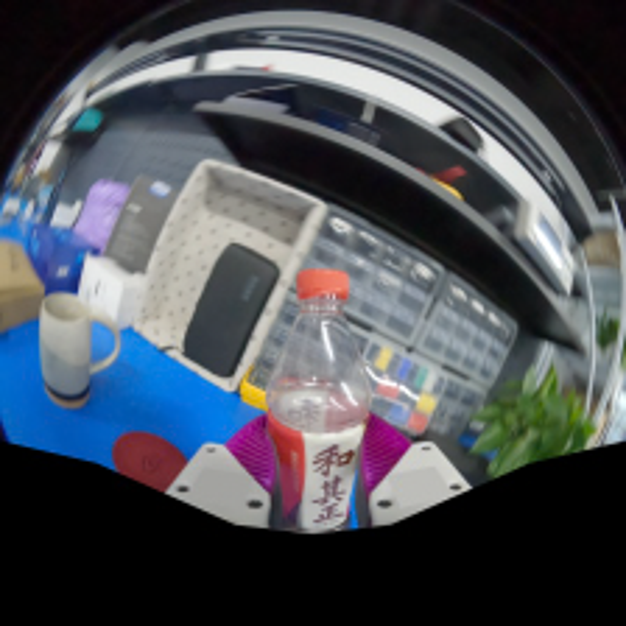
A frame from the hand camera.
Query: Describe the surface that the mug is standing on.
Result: The mug is standing on a bright blue tabletop.
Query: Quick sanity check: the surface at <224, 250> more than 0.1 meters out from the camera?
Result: Yes.
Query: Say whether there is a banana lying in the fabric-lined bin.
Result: No, there isn't.
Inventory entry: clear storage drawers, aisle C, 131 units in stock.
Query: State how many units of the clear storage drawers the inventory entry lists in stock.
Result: 131 units
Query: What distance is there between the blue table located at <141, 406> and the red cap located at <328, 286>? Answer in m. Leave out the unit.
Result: 0.285
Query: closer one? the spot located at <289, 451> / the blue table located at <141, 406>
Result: spot located at <289, 451>
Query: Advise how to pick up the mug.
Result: Grip it by its handle or around its body and keep it upright in case there is liquid inside.
